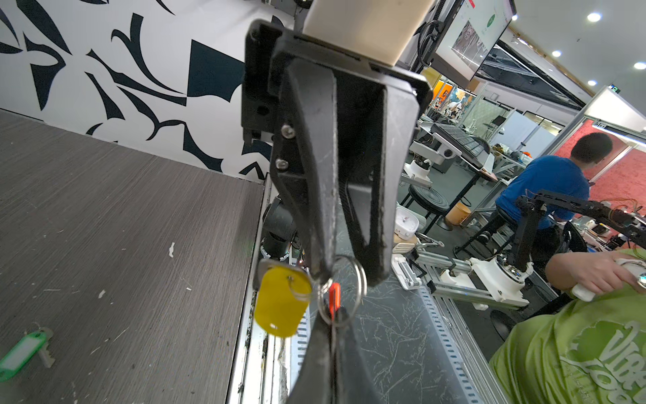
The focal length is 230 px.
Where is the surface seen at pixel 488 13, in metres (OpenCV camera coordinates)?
(0.372, -0.398, 0.534)

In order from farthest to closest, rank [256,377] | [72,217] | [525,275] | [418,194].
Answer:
[418,194] > [525,275] > [72,217] > [256,377]

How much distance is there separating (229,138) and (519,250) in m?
0.984

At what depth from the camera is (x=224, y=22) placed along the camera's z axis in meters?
0.537

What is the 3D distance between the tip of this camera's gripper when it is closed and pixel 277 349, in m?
0.366

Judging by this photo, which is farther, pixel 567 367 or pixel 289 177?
pixel 567 367

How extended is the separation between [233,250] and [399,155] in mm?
488

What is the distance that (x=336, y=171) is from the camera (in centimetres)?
8.3

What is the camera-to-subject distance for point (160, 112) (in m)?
0.625

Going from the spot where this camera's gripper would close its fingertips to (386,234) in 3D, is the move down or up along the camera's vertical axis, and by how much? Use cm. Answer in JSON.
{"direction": "up", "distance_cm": 3.7}

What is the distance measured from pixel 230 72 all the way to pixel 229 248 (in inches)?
16.73

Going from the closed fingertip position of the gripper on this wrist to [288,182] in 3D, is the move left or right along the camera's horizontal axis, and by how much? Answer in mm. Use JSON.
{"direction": "left", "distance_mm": 21}

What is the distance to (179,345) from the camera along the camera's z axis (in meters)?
0.338

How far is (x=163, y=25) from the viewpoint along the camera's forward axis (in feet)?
1.723

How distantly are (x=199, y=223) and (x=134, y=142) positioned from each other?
1.221 ft

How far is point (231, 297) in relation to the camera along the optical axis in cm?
42.0

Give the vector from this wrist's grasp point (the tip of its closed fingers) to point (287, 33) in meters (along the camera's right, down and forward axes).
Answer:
(-0.019, -0.119, 0.009)

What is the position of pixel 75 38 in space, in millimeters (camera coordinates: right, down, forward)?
(-591, -331, 519)

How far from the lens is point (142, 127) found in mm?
639

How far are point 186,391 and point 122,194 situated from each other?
0.399m

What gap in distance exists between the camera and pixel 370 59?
12.2 centimetres

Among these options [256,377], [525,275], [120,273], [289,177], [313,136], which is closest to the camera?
[313,136]

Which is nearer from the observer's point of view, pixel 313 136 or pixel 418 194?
pixel 313 136

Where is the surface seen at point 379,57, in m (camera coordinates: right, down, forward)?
(0.026, -0.069, 0.124)

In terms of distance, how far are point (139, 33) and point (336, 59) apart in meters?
0.687

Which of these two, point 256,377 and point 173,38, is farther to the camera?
point 173,38

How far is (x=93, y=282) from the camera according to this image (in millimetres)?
353
